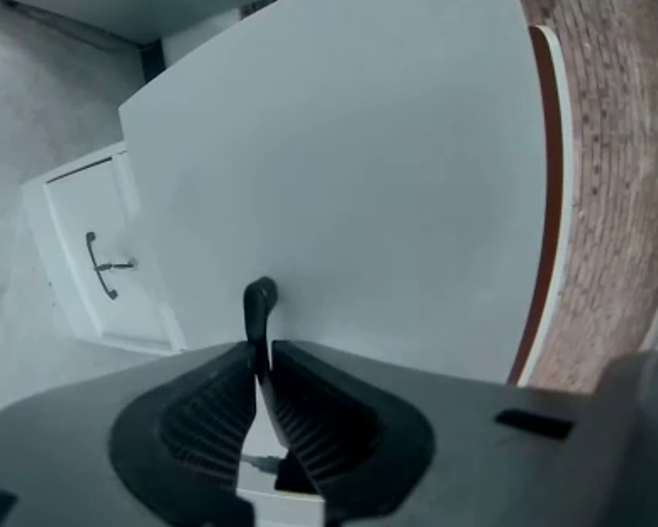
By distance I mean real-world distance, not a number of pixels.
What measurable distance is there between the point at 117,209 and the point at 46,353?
347 millimetres

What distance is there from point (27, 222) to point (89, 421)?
519 millimetres

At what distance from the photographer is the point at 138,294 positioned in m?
0.311

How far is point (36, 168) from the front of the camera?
0.253 metres

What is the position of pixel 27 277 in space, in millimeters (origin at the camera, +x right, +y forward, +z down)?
(-508, 258, 55)

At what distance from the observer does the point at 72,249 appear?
28.0 centimetres

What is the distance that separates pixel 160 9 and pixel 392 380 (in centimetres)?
80.3

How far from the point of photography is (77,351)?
0.360 meters

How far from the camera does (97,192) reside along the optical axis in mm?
239

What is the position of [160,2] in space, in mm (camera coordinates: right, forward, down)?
(-355, 313, -604)

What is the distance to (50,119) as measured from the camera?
0.850 ft

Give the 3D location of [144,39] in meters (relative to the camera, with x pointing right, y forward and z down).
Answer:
(-0.505, 0.436, -0.651)

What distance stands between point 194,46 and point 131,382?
863mm

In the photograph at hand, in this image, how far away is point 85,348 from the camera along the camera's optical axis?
15.02 inches

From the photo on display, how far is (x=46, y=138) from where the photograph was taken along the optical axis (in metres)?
0.262

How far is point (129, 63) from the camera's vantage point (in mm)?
447
